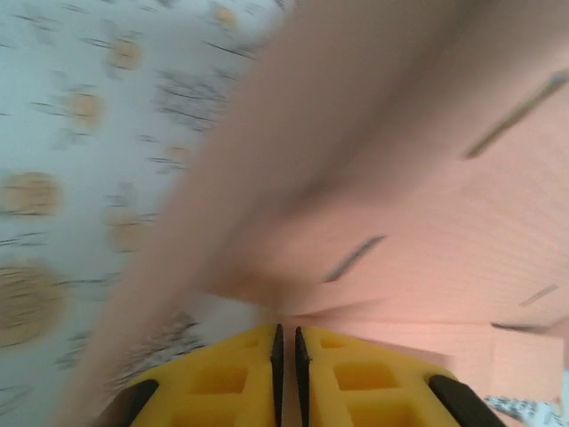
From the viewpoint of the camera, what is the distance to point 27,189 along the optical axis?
12.8 cm

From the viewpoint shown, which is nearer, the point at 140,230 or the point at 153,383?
the point at 153,383

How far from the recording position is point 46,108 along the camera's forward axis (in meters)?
0.140

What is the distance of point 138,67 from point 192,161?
5.3 centimetres

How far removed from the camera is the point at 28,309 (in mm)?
117

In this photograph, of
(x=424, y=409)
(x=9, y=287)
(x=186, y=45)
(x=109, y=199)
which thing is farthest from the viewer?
(x=186, y=45)

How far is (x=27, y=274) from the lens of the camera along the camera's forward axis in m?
0.120

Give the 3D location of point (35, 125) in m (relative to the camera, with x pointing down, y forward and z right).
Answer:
(-0.035, 0.136, -0.100)

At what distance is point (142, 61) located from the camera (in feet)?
0.537

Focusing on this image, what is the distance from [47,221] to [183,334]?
6.6 centimetres

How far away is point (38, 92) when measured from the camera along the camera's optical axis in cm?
14.0

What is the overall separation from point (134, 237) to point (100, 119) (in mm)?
54

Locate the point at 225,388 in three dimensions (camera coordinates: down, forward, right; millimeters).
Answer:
(36, 71, -13)

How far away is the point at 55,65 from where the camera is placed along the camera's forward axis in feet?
0.481

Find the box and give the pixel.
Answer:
[399,178]

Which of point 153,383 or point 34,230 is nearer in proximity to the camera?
point 153,383

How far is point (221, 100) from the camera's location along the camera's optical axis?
17.5 cm

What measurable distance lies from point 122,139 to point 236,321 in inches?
3.61
